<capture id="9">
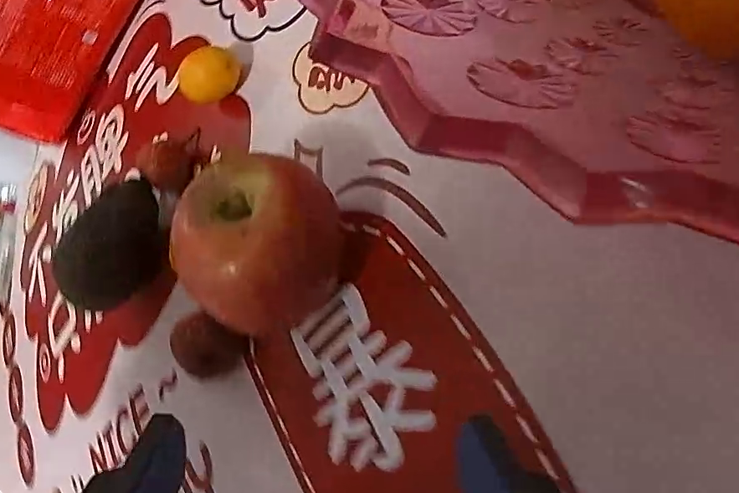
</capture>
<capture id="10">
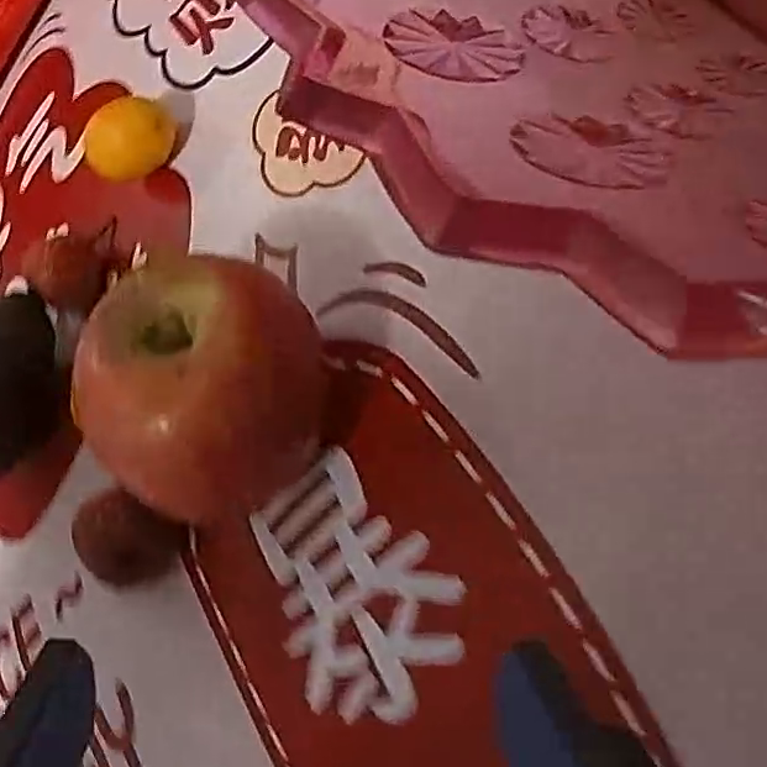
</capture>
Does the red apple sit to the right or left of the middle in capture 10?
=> left
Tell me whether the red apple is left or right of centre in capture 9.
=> left
